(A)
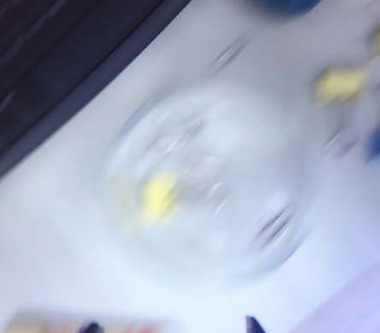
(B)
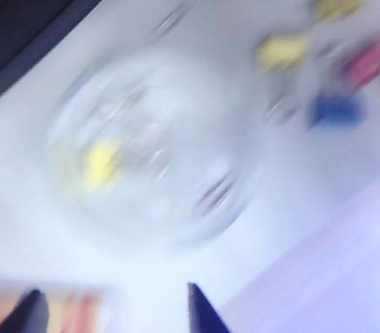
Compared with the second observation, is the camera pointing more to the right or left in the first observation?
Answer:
left
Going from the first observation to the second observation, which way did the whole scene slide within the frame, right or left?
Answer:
left
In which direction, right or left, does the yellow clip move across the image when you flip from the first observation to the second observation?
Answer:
left
